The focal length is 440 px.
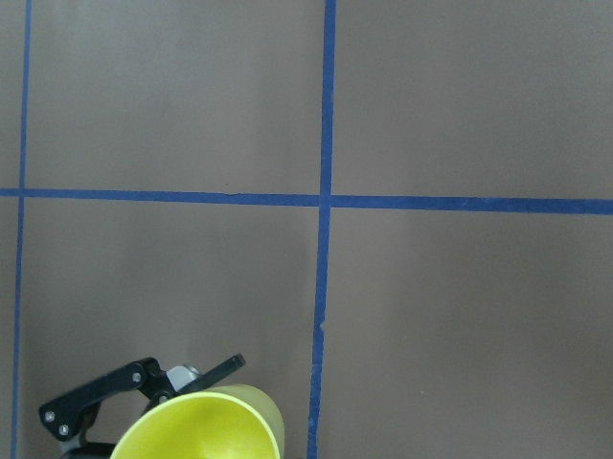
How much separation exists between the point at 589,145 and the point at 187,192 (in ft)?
1.09

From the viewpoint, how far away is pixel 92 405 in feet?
0.96

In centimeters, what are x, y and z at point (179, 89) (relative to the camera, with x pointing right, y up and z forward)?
(-12.4, 13.6, 43.2)

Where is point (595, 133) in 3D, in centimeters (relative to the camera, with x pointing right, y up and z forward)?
(18.8, 6.2, 28.6)

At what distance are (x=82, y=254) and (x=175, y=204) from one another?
0.14 m

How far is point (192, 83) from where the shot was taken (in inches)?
16.73

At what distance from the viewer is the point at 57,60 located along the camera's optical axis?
0.51 m

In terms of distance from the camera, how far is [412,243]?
33.6 centimetres

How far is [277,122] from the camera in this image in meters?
0.39

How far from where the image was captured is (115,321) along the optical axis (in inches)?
18.46

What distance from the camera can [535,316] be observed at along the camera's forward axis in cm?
30.0

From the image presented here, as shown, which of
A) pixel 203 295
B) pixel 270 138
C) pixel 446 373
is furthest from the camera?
pixel 203 295

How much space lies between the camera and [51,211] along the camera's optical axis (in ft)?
1.68

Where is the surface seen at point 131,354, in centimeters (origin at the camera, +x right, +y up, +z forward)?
(-18.2, -13.2, 45.9)

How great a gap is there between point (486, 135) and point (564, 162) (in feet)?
0.17

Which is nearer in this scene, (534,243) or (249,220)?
(534,243)

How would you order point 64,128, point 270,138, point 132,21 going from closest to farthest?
point 270,138
point 132,21
point 64,128

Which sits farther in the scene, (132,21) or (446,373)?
(132,21)

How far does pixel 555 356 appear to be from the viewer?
29.6 centimetres

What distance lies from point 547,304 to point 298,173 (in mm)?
211

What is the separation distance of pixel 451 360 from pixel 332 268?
0.11m

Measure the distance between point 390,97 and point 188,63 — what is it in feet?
0.68

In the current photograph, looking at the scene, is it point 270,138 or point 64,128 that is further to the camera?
point 64,128
